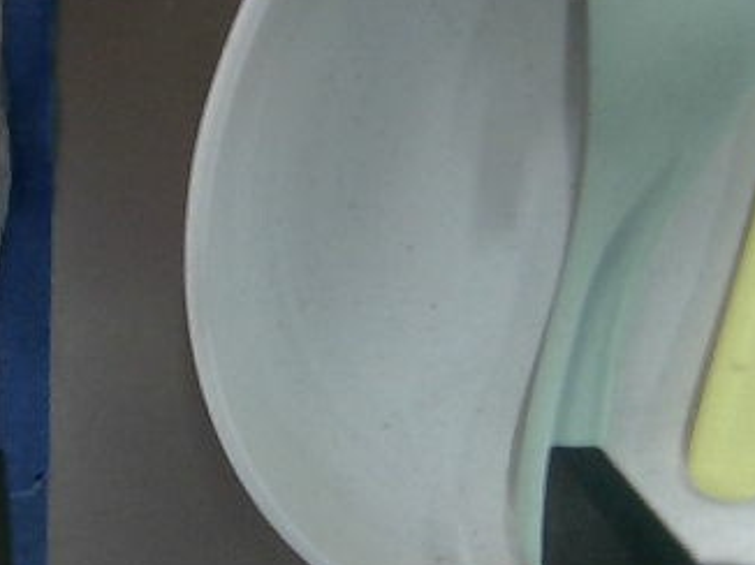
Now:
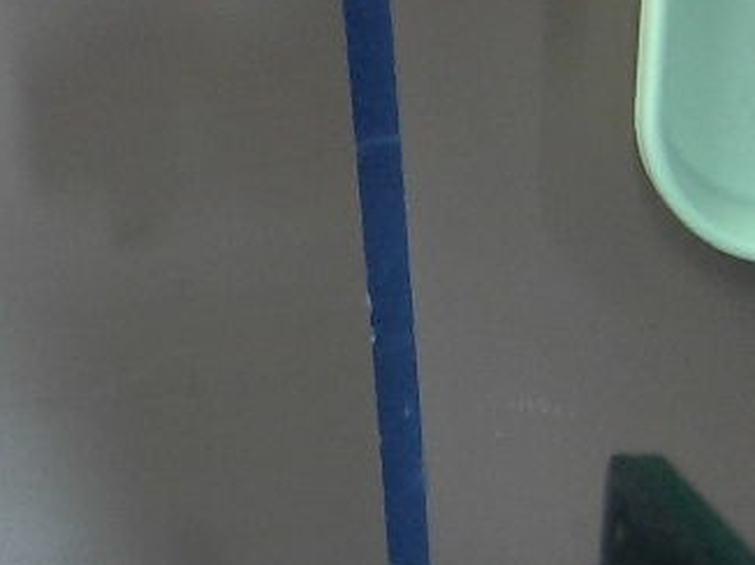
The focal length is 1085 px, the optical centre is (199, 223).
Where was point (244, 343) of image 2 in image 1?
out of view
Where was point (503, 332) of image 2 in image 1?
out of view
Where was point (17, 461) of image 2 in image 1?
out of view
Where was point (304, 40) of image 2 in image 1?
out of view
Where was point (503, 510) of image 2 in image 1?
out of view
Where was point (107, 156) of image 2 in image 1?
out of view
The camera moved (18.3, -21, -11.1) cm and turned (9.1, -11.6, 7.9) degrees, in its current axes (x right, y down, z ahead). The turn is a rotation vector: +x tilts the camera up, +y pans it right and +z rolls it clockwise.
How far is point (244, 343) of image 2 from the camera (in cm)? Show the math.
Match in image 1: out of view, so can't triangulate
Estimated depth: about 24.3 cm
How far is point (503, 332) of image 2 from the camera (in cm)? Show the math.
Match in image 1: out of view, so can't triangulate
Estimated depth: about 24.3 cm
